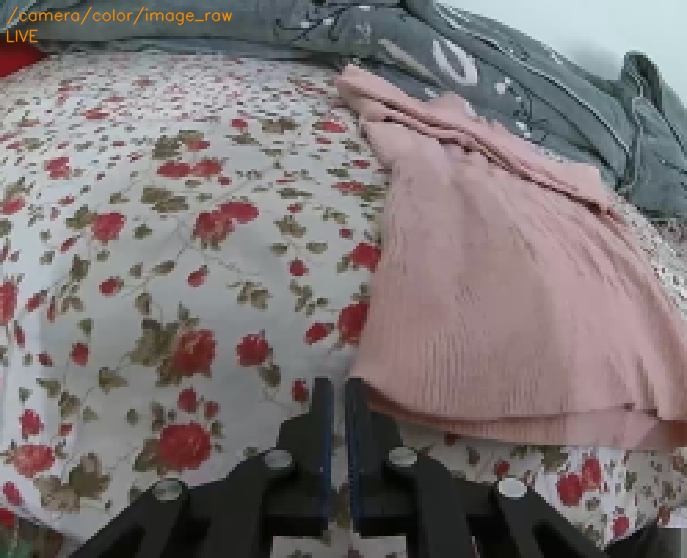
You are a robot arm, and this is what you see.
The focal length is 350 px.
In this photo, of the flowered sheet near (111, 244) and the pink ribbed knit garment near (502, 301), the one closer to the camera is the flowered sheet.
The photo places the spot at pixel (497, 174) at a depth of 312 mm.
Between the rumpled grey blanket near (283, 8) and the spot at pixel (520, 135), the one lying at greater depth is the spot at pixel (520, 135).
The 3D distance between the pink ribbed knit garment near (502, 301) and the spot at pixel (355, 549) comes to 135 mm.
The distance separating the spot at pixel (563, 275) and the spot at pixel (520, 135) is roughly 450 mm.
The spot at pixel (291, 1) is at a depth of 410 mm.
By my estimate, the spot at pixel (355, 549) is 110 mm from the camera.
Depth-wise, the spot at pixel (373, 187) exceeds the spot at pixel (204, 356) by 102 mm.
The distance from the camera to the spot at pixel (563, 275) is 203 mm.
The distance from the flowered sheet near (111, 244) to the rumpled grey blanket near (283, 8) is 479 mm.
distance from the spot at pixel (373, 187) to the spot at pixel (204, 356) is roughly 158 mm
